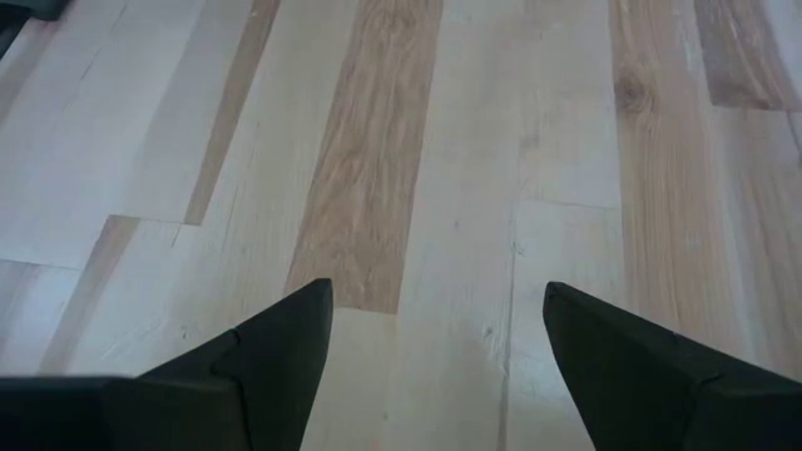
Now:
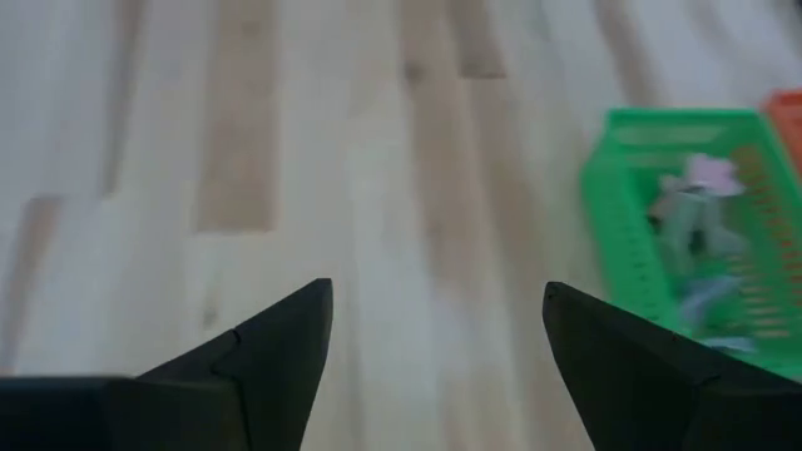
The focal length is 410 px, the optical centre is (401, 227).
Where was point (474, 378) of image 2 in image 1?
out of view
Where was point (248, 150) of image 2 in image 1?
[375, 187]
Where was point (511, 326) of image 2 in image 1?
out of view
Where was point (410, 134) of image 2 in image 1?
[621, 190]
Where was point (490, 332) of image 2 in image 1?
out of view
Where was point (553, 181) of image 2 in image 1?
out of view
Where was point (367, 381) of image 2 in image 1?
out of view
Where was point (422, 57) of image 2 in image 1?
[648, 71]
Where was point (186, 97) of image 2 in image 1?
[308, 105]
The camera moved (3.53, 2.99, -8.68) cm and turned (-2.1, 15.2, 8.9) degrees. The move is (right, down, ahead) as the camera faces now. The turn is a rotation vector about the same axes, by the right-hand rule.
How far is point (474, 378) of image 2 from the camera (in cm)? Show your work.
Same point in image 1: out of view, so can't triangulate
Depth ≈ 22.7 cm
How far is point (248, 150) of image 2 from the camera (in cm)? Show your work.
Same point in image 1: (375, 187)
Lens distortion: small
Without the rotation = (375, 187) rotated by (2.1, -15.2, -8.9) degrees = (254, 183)
Shift in y = 183 − 150 = 33 px
Pixels from centre = 183 − 227 = -44 px
Depth = (focal length × move down − pixels from centre × move ahead) / shift = (410 × 2.99 − (-44) × (-8.68)) / 33 = (1225.9 − 381.92) / 33 = 843.98 / 33 = 25.6 cm
